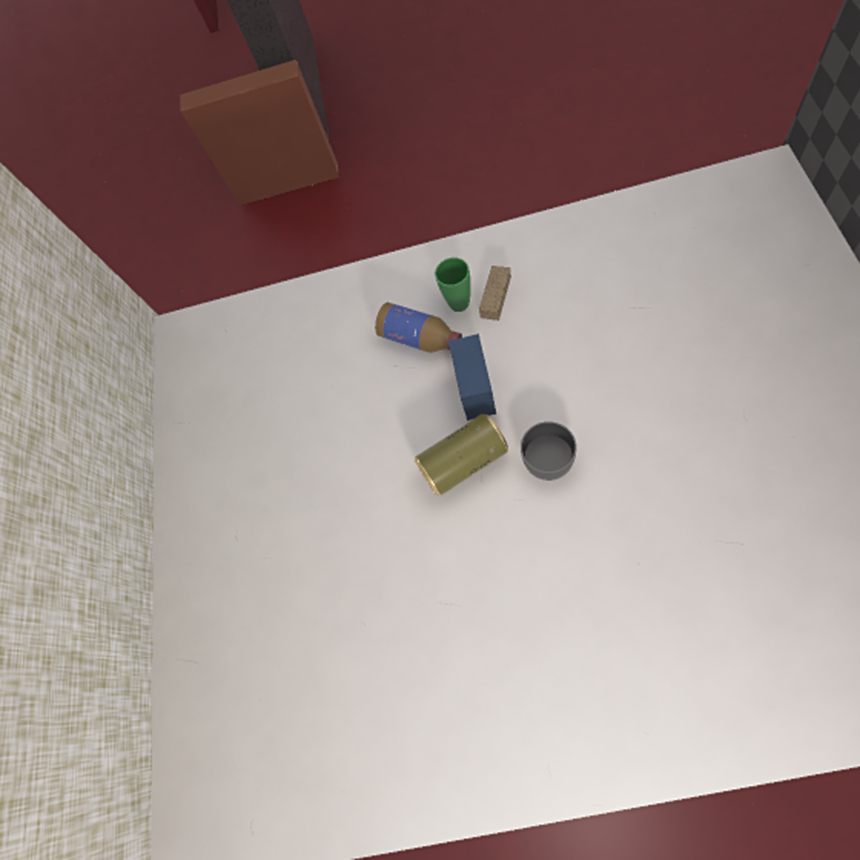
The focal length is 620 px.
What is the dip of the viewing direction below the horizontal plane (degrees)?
About 65 deg.

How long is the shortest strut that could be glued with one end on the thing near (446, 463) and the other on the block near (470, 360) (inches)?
About 0.5 inches.

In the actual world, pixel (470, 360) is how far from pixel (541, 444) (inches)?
About 6.3 inches.

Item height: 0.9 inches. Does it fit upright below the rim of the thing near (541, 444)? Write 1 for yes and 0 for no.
1

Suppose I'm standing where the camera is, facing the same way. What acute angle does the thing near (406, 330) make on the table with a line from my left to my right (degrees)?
About 25 deg.

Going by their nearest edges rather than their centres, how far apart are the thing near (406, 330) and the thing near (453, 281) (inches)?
About 1.2 inches.

